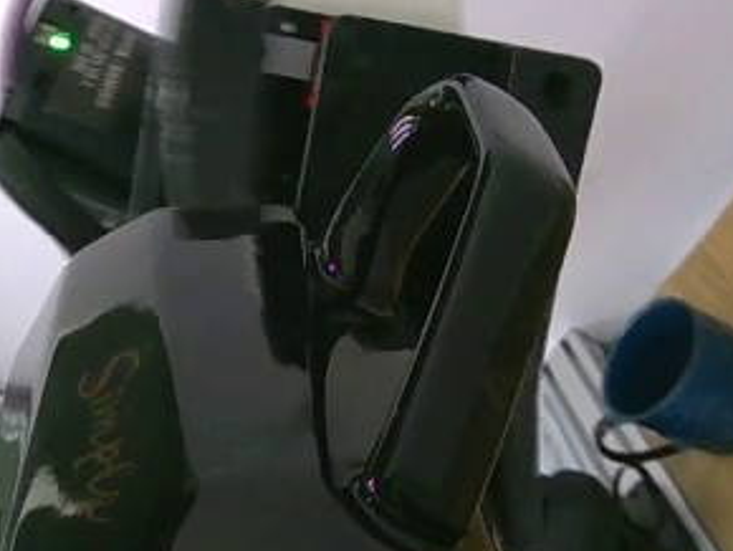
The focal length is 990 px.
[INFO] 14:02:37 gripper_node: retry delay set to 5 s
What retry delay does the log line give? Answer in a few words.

5 s

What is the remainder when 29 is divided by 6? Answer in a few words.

The remainder is 5

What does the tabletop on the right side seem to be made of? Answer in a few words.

Light brown wood

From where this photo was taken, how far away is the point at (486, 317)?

The photo places the point at (486, 317) at a depth of 11.7cm.

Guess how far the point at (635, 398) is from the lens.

The point at (635, 398) has a depth from the camera of 68.1cm.

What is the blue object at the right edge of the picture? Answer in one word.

Mug

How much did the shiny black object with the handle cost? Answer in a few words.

Can't tell from the photo

